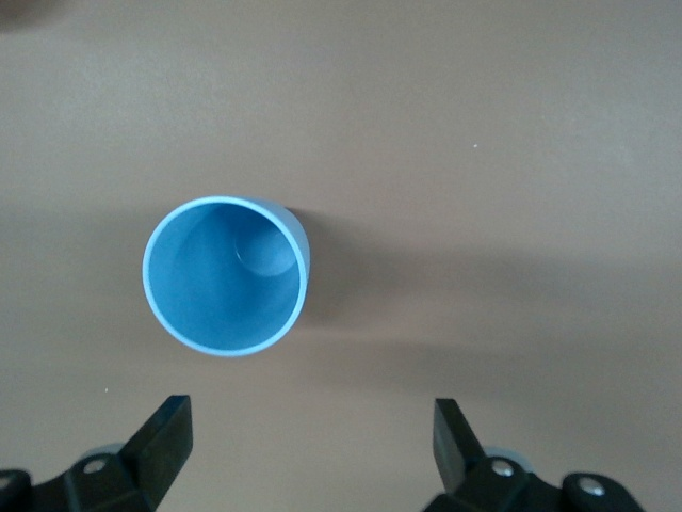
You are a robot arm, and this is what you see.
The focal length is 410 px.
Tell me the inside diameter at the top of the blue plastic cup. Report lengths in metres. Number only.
0.07
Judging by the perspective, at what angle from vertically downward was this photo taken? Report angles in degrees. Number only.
12
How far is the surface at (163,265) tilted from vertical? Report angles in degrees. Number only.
4
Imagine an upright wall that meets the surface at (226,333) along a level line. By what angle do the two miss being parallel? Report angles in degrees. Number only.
3
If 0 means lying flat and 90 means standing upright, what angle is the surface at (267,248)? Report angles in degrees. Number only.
2
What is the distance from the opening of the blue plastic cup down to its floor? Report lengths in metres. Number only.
0.10
